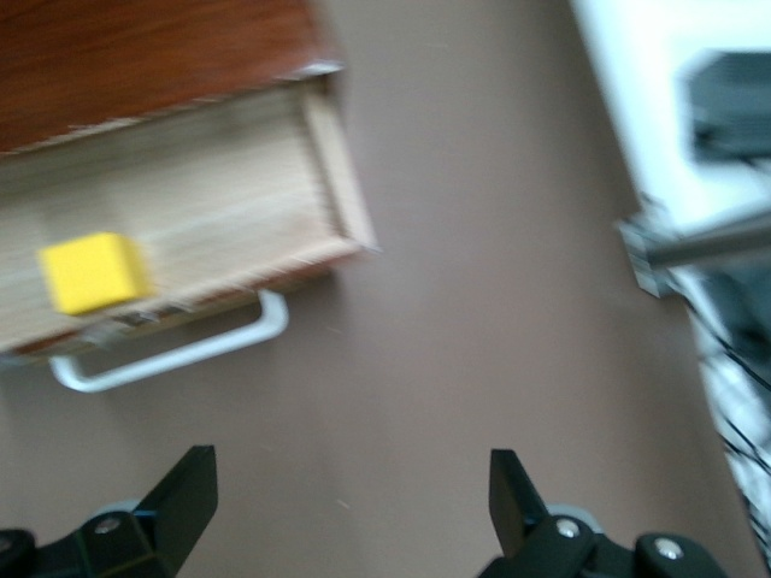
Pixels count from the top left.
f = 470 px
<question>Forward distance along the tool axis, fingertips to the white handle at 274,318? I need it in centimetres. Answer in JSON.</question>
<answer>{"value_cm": 20.5}</answer>
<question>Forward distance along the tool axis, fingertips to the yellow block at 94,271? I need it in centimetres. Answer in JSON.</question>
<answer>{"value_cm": 15.9}</answer>
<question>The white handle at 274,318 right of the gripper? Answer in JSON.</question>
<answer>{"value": false}</answer>
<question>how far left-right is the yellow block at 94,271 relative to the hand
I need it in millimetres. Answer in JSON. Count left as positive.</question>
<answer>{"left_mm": 187}</answer>
